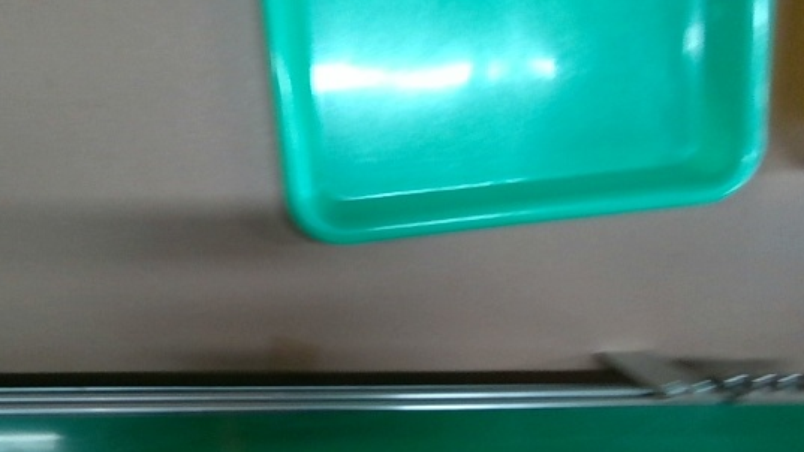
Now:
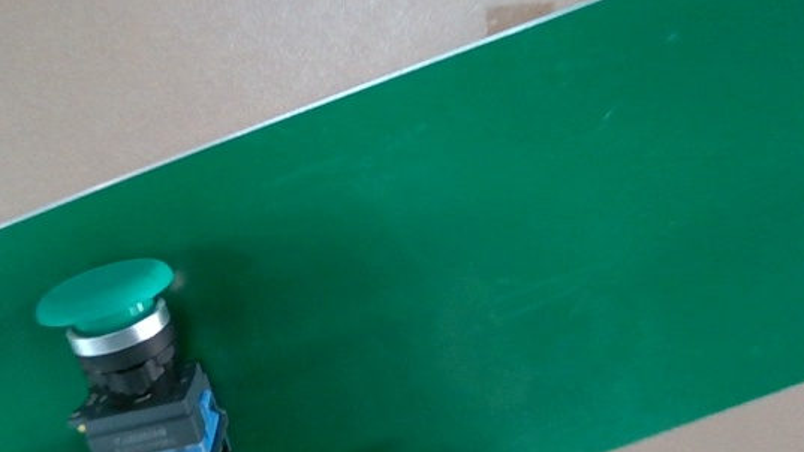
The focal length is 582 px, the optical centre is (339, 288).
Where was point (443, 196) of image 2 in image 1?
out of view
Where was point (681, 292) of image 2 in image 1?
out of view
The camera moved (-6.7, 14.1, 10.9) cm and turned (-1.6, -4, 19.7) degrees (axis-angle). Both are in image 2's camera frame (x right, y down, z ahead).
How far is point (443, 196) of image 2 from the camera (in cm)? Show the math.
Same point in image 1: out of view, so can't triangulate
Estimated depth ≈ 18.7 cm
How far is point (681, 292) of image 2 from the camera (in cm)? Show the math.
Same point in image 1: out of view, so can't triangulate
Estimated depth ≈ 19.8 cm
